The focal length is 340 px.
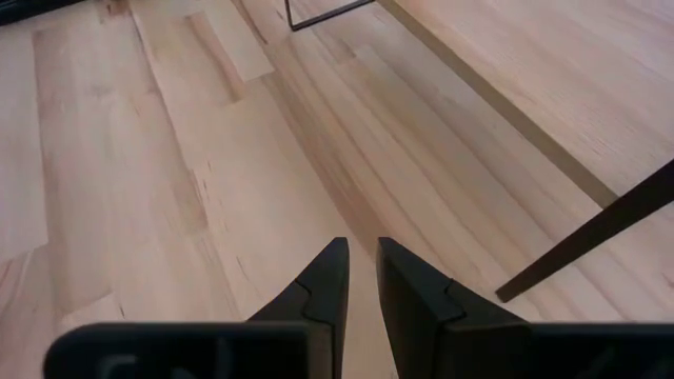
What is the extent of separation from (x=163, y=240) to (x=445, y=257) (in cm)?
25.3

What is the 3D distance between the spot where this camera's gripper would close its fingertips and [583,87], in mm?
157

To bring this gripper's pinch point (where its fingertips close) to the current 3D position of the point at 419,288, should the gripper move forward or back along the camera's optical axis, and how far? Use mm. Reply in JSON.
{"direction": "back", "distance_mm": 37}

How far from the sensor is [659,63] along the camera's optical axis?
0.184 meters

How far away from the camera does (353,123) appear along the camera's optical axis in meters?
0.372

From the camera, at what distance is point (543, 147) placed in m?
0.168

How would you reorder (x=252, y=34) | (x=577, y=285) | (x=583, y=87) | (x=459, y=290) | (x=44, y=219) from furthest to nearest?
(x=252, y=34)
(x=44, y=219)
(x=577, y=285)
(x=583, y=87)
(x=459, y=290)

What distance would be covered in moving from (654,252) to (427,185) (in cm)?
19.2

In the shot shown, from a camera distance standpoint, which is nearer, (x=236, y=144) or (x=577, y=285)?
(x=577, y=285)

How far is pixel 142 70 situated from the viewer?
0.437 m

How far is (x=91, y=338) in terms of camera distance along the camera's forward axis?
3.5cm

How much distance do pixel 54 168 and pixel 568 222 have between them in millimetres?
512

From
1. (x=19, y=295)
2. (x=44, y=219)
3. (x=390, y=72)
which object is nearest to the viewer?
(x=19, y=295)

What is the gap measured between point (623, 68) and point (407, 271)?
19.3cm

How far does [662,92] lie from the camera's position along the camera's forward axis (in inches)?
6.81

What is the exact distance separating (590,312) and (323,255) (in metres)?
0.276

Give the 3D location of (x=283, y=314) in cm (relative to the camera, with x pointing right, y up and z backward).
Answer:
(-0.9, -2.2, -6.1)

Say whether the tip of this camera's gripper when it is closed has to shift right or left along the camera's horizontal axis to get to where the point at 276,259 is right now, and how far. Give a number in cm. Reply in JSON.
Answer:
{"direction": "left", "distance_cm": 6.1}

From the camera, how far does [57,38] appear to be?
48.5cm

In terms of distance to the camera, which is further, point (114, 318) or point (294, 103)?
point (294, 103)

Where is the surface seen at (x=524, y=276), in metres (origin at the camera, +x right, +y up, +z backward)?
(0.129, -0.057, -0.230)

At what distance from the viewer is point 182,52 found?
45.1 centimetres

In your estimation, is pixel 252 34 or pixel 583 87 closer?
pixel 583 87

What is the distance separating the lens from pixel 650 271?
0.276 metres

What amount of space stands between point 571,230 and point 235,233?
0.979ft

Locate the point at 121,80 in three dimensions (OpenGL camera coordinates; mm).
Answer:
(-268, 141, -429)

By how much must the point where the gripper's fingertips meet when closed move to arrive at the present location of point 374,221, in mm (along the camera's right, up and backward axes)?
(26, -8, -203)
